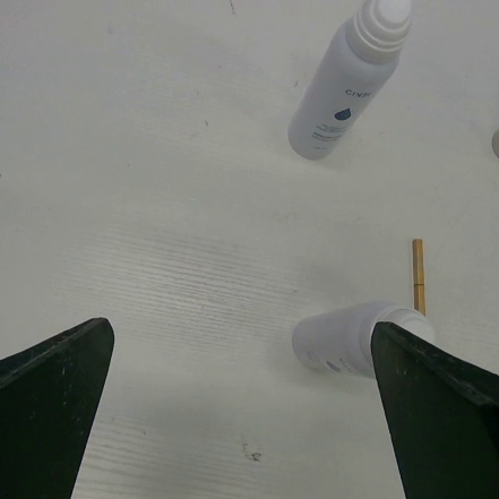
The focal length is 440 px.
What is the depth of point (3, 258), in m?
0.325
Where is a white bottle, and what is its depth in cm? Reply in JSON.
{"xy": [359, 62], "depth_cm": 25.6}
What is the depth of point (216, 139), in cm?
36.8
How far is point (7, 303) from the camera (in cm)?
32.0
